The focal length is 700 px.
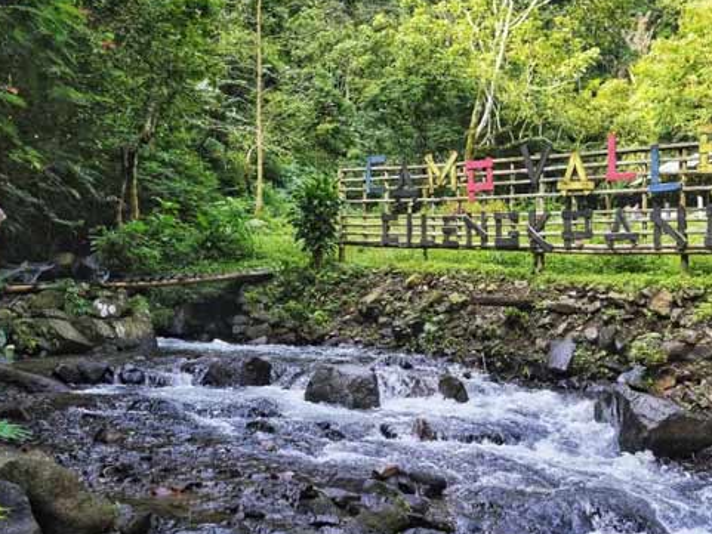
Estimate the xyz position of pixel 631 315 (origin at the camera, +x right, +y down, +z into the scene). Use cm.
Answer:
(399, 71, 1021)

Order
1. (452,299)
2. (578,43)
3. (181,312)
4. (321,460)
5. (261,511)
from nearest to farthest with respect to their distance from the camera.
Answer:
(261,511)
(321,460)
(452,299)
(181,312)
(578,43)

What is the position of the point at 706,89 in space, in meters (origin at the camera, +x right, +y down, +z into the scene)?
(7.67, -3.88, 15.34)

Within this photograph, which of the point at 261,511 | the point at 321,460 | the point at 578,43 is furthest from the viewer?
the point at 578,43

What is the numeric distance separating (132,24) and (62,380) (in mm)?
6328

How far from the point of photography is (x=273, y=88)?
24.7m

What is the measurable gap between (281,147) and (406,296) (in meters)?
10.7

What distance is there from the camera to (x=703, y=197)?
1862 cm

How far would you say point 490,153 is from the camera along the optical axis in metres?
24.5

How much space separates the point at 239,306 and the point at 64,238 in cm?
511

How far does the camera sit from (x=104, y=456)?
6.38 metres

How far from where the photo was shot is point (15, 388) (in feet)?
28.2

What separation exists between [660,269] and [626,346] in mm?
2456

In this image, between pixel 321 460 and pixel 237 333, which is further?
pixel 237 333

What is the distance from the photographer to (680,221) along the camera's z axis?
10813 mm

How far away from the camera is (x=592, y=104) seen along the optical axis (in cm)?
2238

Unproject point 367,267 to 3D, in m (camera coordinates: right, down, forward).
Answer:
(0.25, 0.00, 15.02)

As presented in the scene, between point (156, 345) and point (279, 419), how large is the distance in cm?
542

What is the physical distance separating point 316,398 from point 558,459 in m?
3.23

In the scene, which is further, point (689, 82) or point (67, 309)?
point (689, 82)

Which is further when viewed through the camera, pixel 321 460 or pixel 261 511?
pixel 321 460

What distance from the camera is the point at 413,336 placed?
12.5 m

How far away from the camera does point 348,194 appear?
61.7 ft
